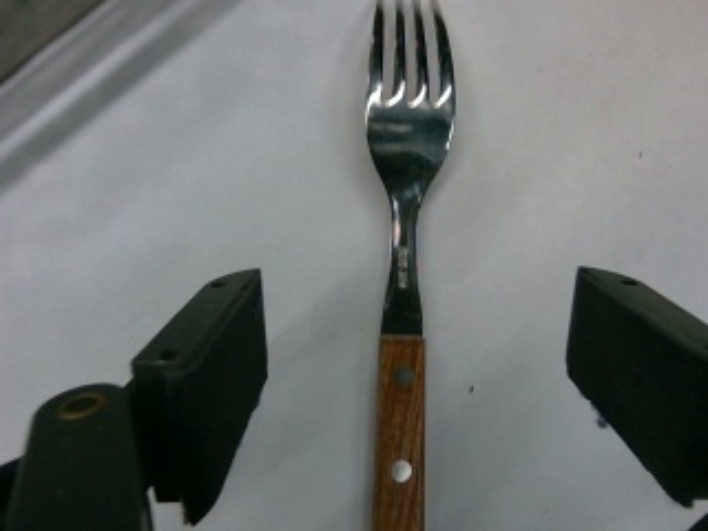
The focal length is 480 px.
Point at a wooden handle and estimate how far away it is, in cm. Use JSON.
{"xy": [399, 443], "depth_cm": 13.7}
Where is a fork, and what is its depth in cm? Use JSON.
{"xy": [408, 116], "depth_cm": 13.8}
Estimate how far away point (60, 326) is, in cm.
14.0
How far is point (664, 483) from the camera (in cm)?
7.4
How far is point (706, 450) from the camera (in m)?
0.067
